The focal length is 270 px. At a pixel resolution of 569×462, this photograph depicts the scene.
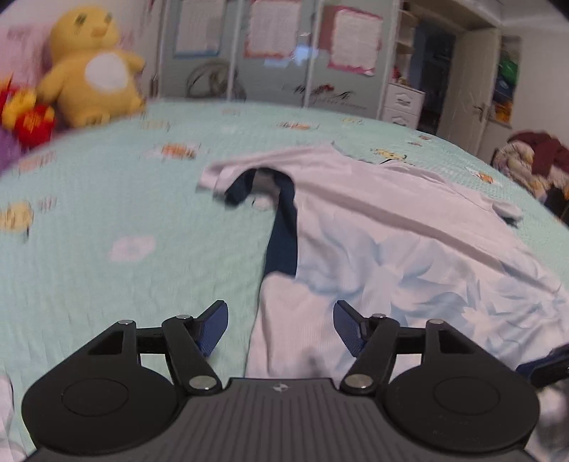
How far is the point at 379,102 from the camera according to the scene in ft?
6.637

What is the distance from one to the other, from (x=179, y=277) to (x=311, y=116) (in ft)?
3.485

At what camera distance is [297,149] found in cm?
51.1

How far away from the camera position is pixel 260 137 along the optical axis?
2.085 ft

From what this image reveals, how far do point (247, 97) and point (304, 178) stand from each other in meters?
2.022

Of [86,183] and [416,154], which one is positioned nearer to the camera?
[86,183]

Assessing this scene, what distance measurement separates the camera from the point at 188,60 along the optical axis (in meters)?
1.795

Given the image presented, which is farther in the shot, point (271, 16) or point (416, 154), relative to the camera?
point (271, 16)

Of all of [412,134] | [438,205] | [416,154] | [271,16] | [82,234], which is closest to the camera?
[82,234]

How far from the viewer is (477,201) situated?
1.475 ft

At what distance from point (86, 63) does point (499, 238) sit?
4.290 ft

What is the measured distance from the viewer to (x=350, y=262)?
25.0cm

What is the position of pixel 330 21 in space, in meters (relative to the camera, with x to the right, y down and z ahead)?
(0.419, -1.837, 1.618)

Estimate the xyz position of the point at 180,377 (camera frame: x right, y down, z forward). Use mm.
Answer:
(-28, 38, 62)

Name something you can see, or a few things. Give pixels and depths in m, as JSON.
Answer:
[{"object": "mint quilt", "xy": [107, 284], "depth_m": 0.192}, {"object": "navy collar", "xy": [281, 231], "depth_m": 0.285}, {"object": "white shirt", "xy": [409, 249], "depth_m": 0.280}]

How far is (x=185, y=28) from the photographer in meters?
1.611

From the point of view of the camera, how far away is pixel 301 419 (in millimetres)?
51

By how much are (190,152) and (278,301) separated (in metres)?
0.412
